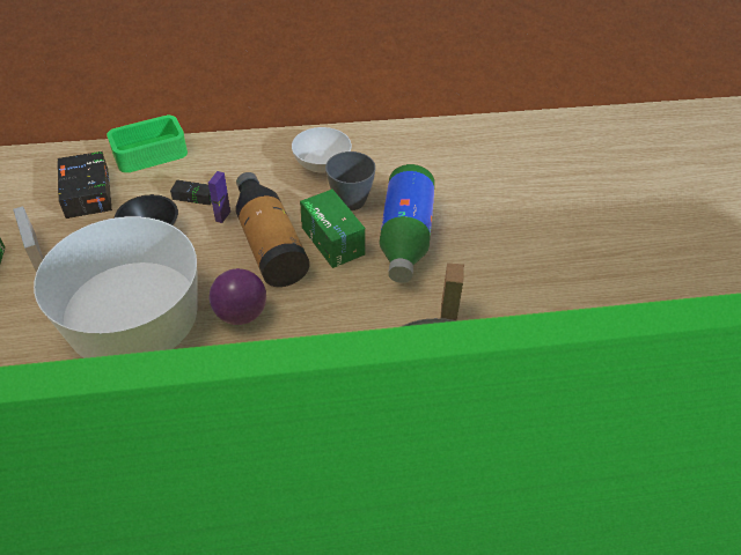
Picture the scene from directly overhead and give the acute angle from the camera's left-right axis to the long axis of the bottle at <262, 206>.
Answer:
68 degrees
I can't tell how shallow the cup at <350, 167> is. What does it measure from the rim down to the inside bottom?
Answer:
5 centimetres
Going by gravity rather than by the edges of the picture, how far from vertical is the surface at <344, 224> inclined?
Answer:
90 degrees
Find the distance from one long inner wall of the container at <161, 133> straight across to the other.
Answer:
5 centimetres
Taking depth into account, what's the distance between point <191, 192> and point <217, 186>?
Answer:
8 centimetres
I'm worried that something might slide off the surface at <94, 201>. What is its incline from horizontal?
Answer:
90 degrees
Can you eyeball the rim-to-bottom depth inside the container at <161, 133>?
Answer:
3 centimetres
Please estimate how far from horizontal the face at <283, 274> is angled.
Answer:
90 degrees
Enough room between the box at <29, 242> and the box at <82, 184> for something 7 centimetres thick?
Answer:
No
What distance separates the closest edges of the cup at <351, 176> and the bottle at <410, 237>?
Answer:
2 centimetres
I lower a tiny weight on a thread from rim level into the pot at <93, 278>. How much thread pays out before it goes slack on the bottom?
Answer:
7 centimetres
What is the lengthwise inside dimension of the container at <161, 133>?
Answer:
9 centimetres
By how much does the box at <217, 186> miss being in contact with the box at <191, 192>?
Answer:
2 centimetres
